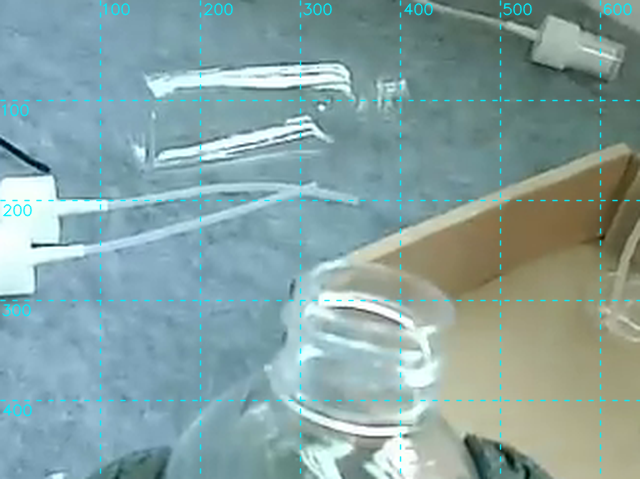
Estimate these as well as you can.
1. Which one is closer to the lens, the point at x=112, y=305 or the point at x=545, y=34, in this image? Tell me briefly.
Closer: the point at x=112, y=305
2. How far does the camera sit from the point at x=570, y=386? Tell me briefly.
Roughly 288 mm.
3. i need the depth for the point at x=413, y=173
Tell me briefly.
361 mm from the camera.
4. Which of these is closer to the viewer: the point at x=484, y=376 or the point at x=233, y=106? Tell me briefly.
That would be the point at x=484, y=376.
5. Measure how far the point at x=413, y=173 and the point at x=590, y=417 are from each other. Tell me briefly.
127 mm
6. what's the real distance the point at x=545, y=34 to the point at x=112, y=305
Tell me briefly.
It comes to 249 mm.
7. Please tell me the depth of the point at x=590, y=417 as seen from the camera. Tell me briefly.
Approximately 280 mm.
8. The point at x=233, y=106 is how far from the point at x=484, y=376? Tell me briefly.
Roughly 163 mm.
